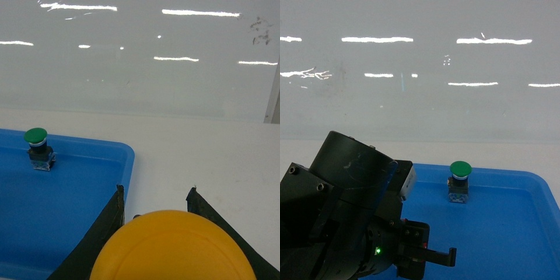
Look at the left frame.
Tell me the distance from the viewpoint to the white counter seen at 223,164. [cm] The camera is 47.5 cm from the white counter seen at 223,164.
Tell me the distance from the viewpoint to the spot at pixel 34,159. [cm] The camera is 40.9 cm from the spot at pixel 34,159.
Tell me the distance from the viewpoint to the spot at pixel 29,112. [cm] The camera is 59.5 cm from the spot at pixel 29,112.
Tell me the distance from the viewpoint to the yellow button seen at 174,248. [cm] The camera is 6.1 cm from the yellow button seen at 174,248.
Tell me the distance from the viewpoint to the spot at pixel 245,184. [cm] The camera is 43.6 cm from the spot at pixel 245,184.
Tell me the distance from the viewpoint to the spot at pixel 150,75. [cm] The camera is 57.8 cm from the spot at pixel 150,75.
